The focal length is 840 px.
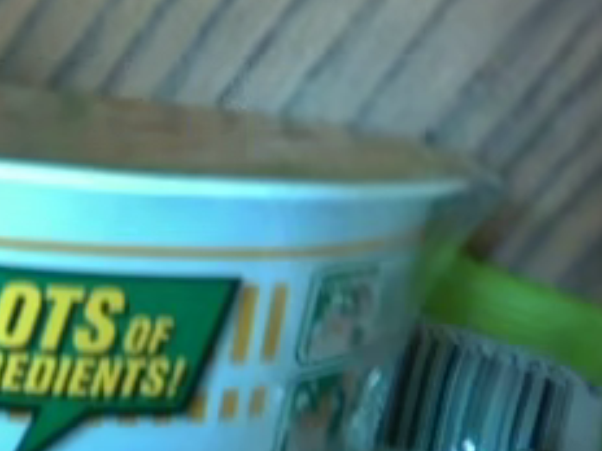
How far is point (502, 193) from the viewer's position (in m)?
0.137

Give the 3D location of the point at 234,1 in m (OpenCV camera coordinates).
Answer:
(-0.011, -0.039, 0.145)

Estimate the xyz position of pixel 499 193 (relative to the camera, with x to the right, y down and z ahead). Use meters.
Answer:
(0.028, -0.005, 0.136)

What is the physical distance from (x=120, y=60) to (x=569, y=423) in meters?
0.090

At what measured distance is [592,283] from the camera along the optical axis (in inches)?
5.35

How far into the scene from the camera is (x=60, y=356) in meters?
0.064

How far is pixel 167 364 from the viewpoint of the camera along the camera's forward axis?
0.226 feet

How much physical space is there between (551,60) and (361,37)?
28 millimetres

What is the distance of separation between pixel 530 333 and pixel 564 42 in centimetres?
4.3

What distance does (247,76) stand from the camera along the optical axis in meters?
0.145

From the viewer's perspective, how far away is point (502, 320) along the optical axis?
13.2 cm

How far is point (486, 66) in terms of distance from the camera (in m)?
0.138

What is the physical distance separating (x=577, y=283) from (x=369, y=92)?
41mm

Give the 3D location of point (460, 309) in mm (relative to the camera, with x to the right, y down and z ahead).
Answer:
(22, 12, 133)

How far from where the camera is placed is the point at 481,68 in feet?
0.454

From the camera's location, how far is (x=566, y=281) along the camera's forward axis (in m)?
0.136
